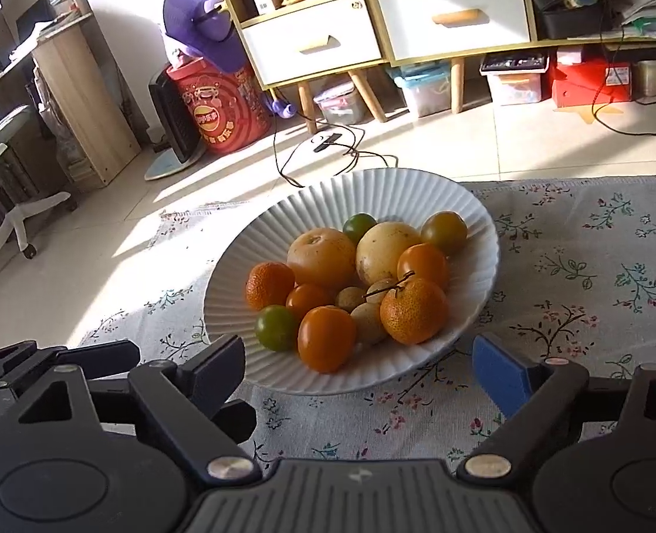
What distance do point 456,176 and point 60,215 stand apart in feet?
5.344

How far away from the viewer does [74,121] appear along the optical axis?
1.497 m

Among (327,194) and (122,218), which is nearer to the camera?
(327,194)

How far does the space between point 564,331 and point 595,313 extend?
0.083ft

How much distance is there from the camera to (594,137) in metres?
0.857

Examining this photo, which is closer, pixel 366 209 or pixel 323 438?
pixel 323 438

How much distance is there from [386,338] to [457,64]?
3.259 ft

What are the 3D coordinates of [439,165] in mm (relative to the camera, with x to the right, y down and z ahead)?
(260, -235, 979)

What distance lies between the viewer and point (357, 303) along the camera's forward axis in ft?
0.915

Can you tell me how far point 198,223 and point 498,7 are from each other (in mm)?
872

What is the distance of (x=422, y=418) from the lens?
0.230 m

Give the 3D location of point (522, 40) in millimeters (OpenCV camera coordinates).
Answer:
(472, -550, 891)

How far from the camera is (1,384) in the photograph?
15.5 centimetres

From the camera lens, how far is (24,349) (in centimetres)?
19.3

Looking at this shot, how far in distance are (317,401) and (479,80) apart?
43.25 inches

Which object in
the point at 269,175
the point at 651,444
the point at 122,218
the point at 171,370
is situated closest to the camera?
the point at 651,444

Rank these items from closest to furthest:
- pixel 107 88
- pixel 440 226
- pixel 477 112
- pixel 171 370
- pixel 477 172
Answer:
pixel 171 370
pixel 440 226
pixel 477 172
pixel 477 112
pixel 107 88

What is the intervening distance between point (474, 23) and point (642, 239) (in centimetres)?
86.6

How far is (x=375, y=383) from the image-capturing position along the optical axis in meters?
0.215

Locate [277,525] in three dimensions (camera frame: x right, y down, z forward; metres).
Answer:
(-0.007, 0.032, 0.047)

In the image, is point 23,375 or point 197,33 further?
point 197,33

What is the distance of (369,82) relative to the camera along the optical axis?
1.165 metres

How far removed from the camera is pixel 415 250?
0.857 feet
